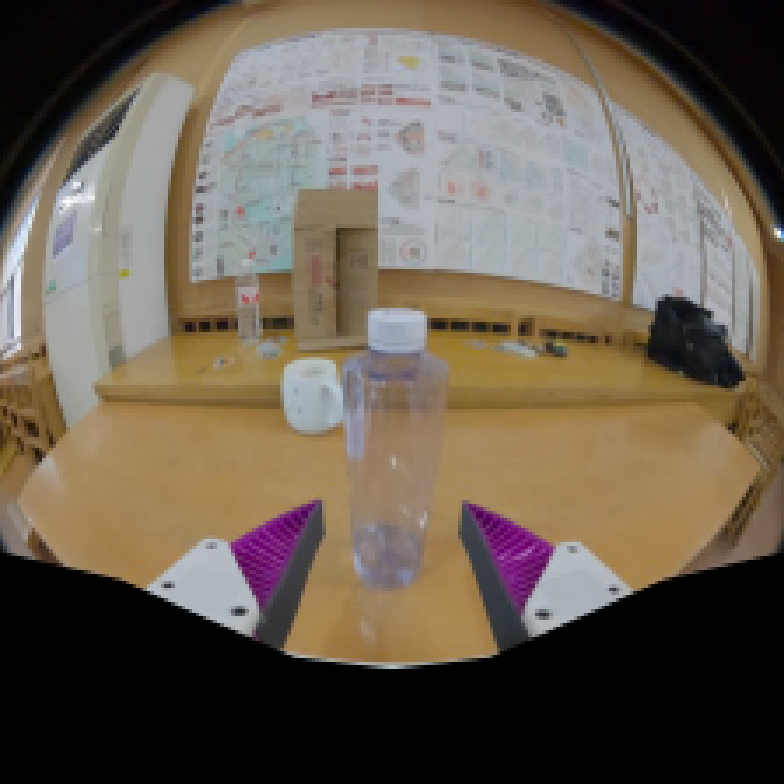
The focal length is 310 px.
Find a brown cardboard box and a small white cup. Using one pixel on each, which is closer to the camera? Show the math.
Brown cardboard box: pixel (337, 232), depth ≈ 71.8 cm
Small white cup: pixel (313, 397), depth ≈ 43.2 cm
Comparison: 43.2 < 71.8
Closer to the camera: small white cup
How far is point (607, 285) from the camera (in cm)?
95.7
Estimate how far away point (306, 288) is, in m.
0.72
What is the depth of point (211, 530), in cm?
27.0
